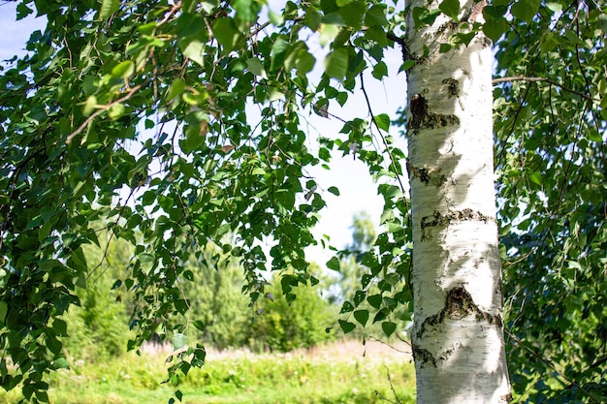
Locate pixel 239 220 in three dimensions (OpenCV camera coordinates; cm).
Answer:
(-27, 8, 254)

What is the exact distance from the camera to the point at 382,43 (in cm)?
126

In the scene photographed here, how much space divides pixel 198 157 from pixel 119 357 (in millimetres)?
12204

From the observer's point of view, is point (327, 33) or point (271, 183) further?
point (271, 183)

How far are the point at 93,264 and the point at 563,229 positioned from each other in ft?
33.1

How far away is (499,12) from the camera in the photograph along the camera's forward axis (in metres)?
1.32

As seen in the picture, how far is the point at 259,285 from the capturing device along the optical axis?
2.95 metres

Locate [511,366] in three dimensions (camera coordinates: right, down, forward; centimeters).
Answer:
(122, 97, 351)

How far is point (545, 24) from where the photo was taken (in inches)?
70.8

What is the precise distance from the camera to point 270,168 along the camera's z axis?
79.1 inches

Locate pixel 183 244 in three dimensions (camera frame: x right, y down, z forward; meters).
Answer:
(-0.52, 0.19, 2.61)

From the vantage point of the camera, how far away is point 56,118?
1909 mm

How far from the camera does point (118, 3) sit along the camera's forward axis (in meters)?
1.07

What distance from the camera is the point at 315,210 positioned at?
2.35 metres

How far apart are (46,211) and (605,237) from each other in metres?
2.45

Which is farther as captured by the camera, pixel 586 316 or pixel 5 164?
pixel 586 316

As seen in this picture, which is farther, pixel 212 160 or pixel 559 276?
pixel 559 276

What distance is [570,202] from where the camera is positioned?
295cm

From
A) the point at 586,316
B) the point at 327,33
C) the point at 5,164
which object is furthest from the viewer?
the point at 586,316

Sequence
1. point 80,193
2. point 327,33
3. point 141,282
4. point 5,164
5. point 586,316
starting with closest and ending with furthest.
point 327,33, point 80,193, point 5,164, point 141,282, point 586,316

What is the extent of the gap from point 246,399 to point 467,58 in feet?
25.4

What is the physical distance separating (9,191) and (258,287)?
1303mm

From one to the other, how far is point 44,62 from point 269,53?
763 millimetres
